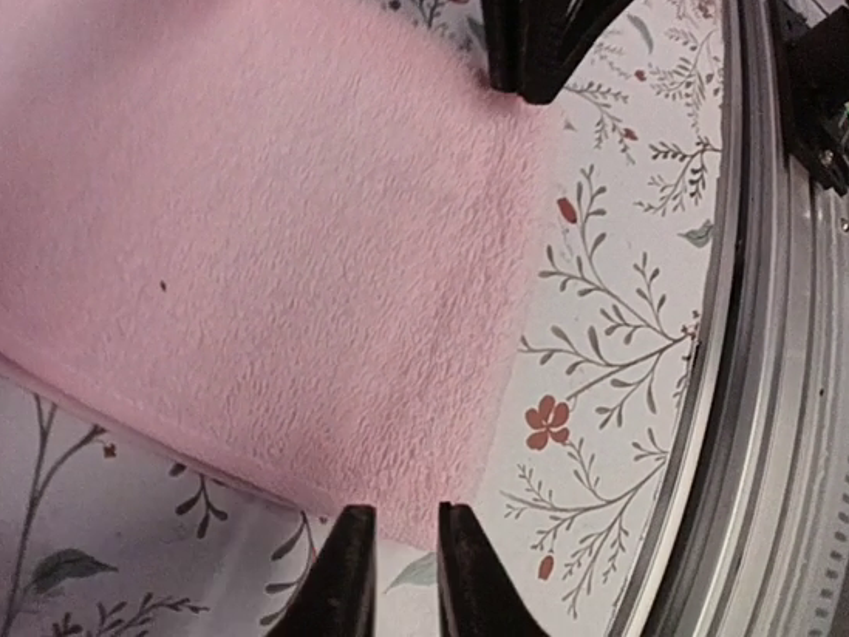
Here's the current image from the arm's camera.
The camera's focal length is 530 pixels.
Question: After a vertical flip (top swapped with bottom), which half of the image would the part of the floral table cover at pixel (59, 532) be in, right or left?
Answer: left

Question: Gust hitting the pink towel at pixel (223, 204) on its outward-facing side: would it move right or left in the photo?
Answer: right

